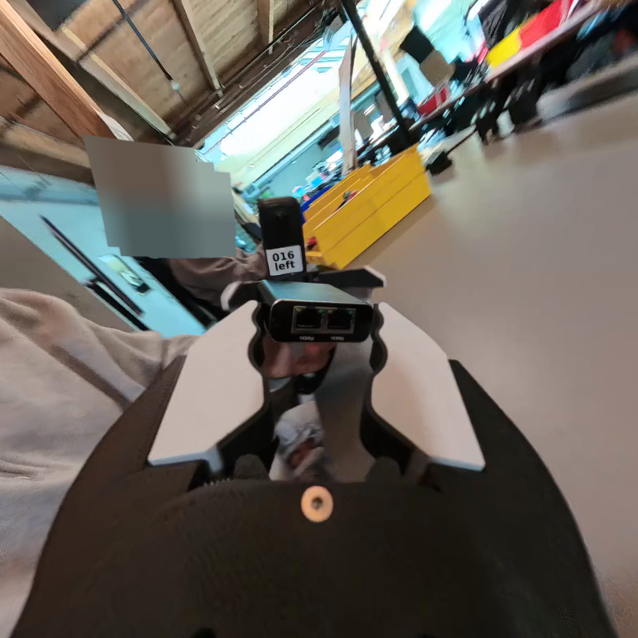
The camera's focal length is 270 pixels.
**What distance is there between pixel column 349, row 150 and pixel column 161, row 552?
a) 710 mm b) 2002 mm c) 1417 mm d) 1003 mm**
c) 1417 mm

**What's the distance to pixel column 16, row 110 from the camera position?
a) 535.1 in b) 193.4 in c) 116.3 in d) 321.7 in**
c) 116.3 in

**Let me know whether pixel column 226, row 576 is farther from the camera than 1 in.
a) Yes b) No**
a) Yes

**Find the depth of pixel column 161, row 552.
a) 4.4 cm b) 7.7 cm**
a) 4.4 cm

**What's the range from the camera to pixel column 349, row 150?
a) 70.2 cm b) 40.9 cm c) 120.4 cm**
c) 120.4 cm

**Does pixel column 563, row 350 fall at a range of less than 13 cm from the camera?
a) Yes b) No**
b) No

